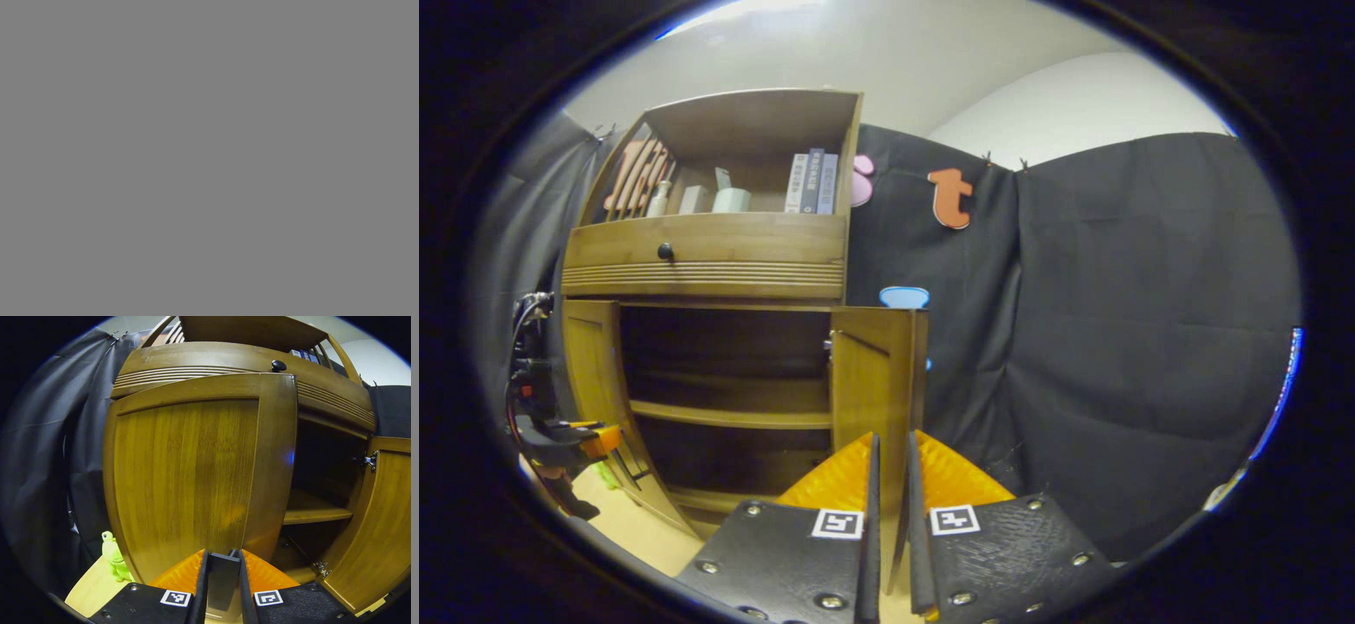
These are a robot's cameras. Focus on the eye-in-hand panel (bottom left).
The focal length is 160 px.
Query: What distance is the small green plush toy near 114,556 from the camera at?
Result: 34.3 centimeters
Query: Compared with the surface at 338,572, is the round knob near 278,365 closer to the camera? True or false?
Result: True
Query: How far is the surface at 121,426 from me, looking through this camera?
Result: 19.0 centimeters
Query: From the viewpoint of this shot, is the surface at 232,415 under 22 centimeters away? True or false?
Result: True
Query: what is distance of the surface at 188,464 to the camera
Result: 15.1 centimeters
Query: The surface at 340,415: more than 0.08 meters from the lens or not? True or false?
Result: True
